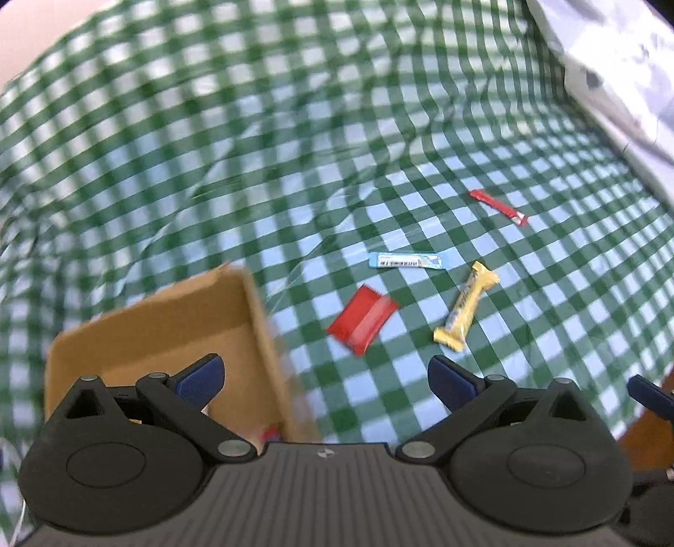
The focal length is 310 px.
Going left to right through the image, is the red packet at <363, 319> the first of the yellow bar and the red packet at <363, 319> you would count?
yes
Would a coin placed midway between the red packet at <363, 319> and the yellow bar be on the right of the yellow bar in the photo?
no
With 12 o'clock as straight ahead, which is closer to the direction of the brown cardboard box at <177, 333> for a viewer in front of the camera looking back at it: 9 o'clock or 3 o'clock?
3 o'clock
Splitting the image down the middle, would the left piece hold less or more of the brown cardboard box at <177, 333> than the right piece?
more
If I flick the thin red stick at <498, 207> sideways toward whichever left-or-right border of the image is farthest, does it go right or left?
left
